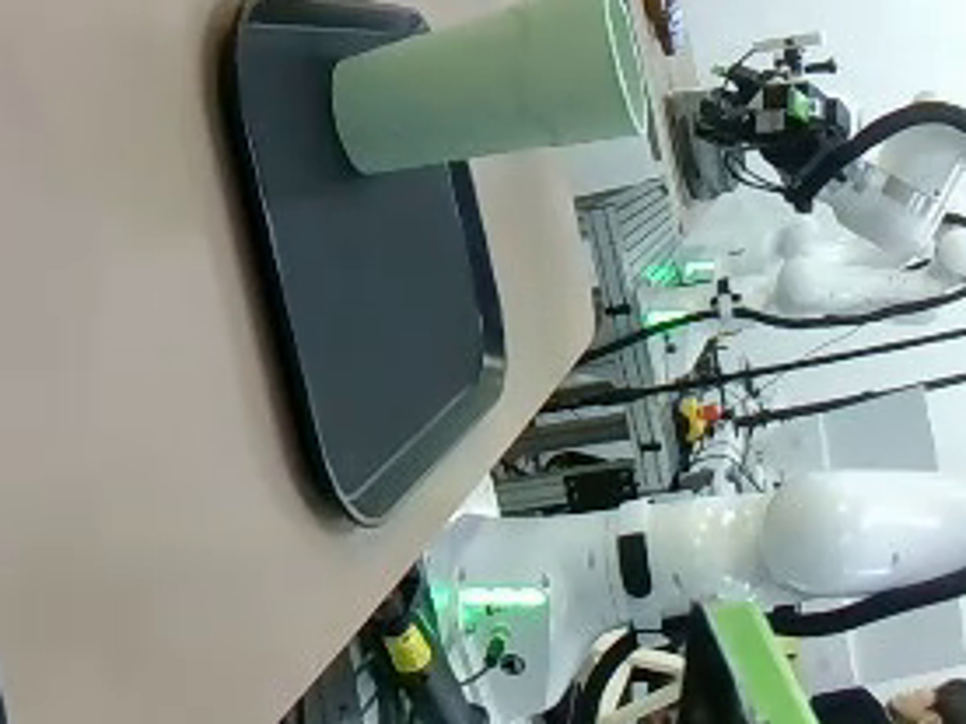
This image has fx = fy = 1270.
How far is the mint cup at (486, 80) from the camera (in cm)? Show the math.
Actual size: about 6.8 cm
Edges: (476, 19), (498, 150)
Size in pixels = sqrt((498 - 476)^2 + (150 - 19)^2) = 133 px
Distance from the camera = focal length * actual size / size in pixels = 1270 * 6.8 / 133 = 64.9 cm
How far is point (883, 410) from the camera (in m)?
2.575
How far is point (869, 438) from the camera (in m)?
2.567
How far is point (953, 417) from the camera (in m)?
2.741
